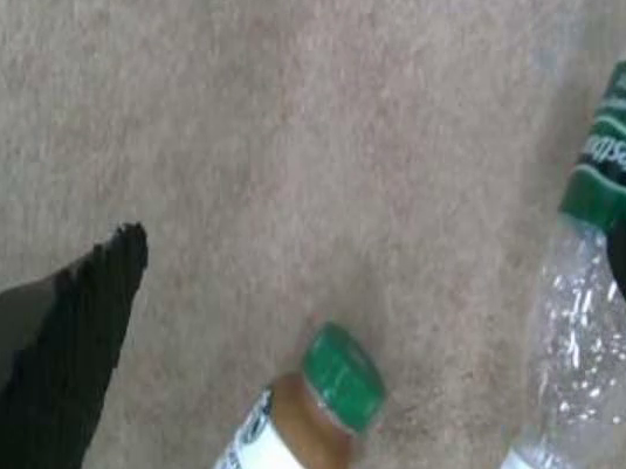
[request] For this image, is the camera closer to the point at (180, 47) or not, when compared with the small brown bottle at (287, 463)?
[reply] no
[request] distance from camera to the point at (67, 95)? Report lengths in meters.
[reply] 0.361 meters
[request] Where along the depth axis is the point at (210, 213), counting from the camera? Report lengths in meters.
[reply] 0.331 meters
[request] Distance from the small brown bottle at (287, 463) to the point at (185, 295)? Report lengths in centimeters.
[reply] 11.1 centimeters
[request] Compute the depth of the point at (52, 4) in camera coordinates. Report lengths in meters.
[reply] 0.366 meters
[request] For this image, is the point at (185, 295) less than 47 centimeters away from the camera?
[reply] yes
